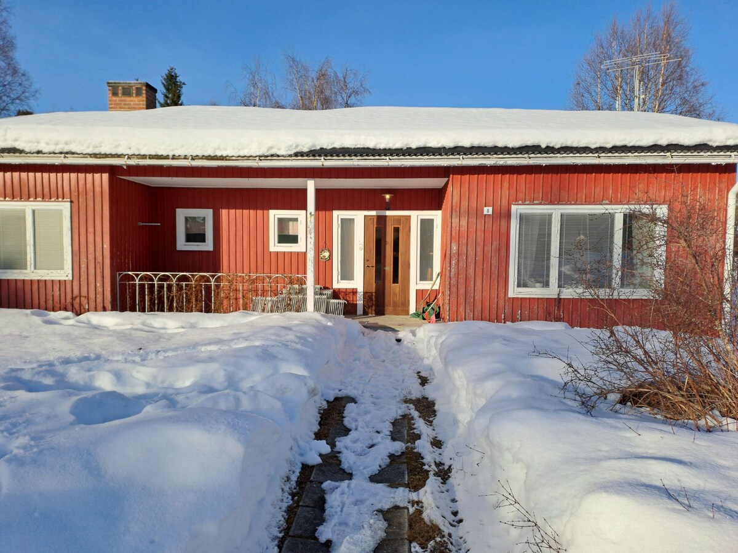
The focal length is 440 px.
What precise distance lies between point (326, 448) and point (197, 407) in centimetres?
105

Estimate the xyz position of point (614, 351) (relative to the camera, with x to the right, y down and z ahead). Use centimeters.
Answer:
(187, 57, 339)

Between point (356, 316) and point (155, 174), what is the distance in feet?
14.7

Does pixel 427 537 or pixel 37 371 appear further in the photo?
pixel 37 371

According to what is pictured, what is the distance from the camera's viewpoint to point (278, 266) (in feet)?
30.9

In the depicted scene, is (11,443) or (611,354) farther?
(611,354)

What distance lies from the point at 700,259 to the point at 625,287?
4.07 metres

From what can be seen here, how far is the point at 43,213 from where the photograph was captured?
7.69 metres

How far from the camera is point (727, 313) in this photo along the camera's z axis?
3.05 meters

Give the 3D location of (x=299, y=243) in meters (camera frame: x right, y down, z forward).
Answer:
(-1.47, -0.71, 9.38)

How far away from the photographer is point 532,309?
7.30 m

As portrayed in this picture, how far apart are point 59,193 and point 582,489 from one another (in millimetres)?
8714

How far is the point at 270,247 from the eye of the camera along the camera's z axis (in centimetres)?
936

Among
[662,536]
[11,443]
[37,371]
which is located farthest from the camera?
[37,371]

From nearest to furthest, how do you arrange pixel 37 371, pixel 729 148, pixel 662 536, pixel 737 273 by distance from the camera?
pixel 662 536 → pixel 737 273 → pixel 37 371 → pixel 729 148

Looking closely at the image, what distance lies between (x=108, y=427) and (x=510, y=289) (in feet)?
20.1

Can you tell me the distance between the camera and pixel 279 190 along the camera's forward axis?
9.34 meters

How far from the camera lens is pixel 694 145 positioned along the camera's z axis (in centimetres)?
657

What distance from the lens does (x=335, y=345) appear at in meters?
6.06

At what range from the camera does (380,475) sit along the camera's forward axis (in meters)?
3.25

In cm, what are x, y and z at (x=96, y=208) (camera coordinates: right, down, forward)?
(-469, -117, 764)

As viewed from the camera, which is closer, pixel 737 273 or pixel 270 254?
pixel 737 273

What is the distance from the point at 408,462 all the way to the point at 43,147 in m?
7.54
